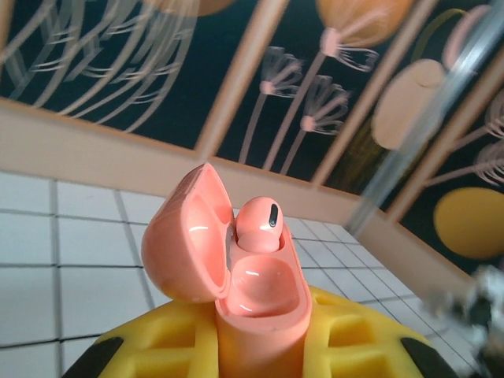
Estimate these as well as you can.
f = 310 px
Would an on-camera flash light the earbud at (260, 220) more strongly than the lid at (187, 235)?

no

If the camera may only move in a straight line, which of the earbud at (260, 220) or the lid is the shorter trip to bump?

the lid

